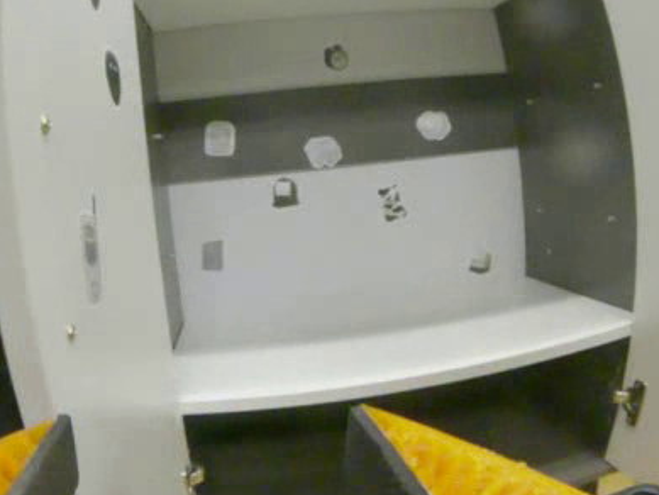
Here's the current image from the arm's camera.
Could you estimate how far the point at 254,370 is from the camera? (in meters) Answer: I'd say 0.498 meters.
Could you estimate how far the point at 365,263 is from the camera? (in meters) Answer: I'd say 0.699 meters.
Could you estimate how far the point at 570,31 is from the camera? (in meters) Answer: I'd say 0.517 meters.
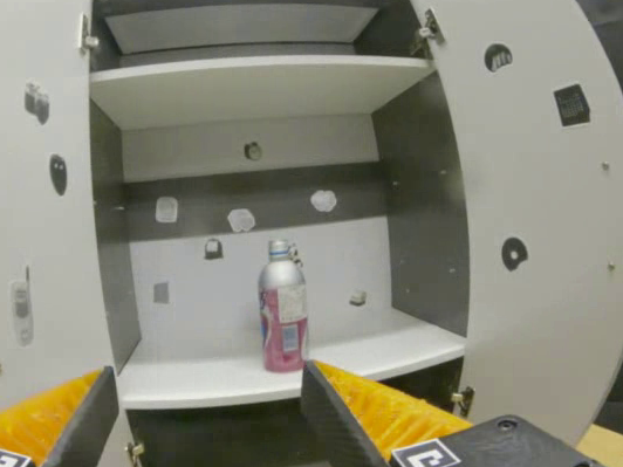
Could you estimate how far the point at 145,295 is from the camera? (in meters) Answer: I'd say 0.587 meters.
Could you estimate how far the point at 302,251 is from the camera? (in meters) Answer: I'd say 0.662 meters.
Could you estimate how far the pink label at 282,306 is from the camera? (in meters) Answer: I'd say 0.444 meters.
